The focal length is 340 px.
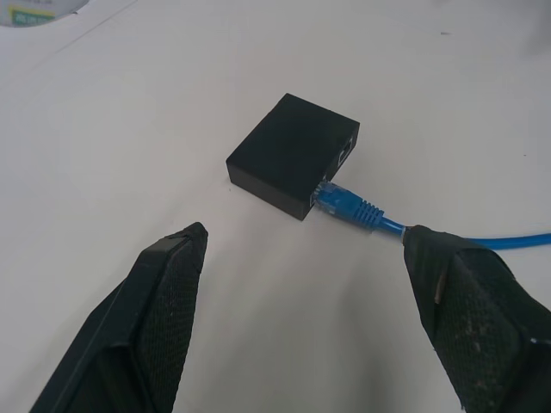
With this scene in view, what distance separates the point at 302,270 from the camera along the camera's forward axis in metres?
0.159

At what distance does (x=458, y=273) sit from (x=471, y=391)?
0.92 inches

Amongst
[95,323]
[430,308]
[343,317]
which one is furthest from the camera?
[343,317]

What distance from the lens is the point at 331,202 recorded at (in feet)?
0.528

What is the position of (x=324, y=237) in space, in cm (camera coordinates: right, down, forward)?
(2.4, 1.5, 16.6)

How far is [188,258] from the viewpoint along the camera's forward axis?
0.087 meters

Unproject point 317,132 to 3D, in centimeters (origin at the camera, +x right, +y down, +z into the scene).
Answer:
(2.1, -3.9, 17.3)

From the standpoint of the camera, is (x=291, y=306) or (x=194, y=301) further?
(x=291, y=306)

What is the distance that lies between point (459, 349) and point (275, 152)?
12.1 centimetres

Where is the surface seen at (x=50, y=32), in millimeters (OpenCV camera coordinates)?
(-187, -147, 280)

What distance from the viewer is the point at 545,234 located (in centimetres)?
15.5

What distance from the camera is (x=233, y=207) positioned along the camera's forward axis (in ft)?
0.585

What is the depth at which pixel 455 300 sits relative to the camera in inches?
2.80

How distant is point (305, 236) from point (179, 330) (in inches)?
3.86

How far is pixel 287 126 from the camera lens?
0.177 metres

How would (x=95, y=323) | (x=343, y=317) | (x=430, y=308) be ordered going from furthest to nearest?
(x=343, y=317), (x=430, y=308), (x=95, y=323)

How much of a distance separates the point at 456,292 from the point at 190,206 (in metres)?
0.138

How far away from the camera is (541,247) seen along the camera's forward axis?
0.511 feet

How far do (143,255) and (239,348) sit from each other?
79 mm

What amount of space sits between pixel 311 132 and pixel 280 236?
5.5cm

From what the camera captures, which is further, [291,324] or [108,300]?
[291,324]

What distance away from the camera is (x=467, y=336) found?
6.7 centimetres

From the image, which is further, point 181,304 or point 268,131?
point 268,131
